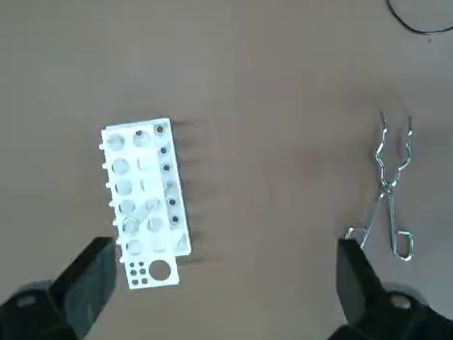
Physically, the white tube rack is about 22.8 cm in length.
